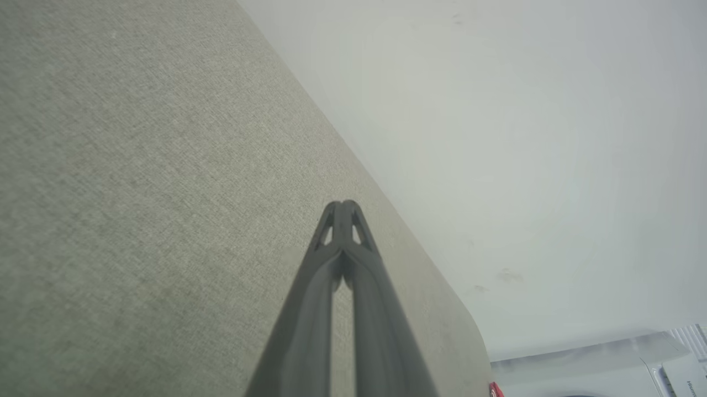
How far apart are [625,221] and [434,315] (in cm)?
66.2

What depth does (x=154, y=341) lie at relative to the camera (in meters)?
0.129

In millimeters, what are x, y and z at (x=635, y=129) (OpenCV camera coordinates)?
(624, -128, 567)

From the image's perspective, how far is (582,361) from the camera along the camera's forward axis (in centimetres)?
89.1

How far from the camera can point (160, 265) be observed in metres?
0.143

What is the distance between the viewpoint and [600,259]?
75.4cm

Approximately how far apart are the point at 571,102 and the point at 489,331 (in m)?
0.848

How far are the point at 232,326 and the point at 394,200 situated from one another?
0.598 m

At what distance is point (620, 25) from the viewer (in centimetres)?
47.4

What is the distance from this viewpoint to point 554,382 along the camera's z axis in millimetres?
888

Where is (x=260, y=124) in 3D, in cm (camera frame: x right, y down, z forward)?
(-8.9, -6.1, 26.5)

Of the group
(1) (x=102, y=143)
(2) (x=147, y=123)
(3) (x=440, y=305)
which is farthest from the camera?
(3) (x=440, y=305)

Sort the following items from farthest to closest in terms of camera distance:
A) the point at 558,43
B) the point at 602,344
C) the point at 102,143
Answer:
the point at 602,344, the point at 558,43, the point at 102,143

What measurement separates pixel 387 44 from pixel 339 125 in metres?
0.195

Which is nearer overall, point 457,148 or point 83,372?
point 83,372

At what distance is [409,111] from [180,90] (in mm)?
480

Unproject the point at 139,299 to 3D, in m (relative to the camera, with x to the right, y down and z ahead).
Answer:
(-0.105, 0.056, 0.130)

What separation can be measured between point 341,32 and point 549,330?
1.171m

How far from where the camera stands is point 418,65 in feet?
1.793

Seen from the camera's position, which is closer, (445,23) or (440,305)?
(440,305)

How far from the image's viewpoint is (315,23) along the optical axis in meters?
0.526

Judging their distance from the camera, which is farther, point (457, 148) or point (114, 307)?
point (457, 148)

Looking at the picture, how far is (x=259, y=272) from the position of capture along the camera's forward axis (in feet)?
0.631
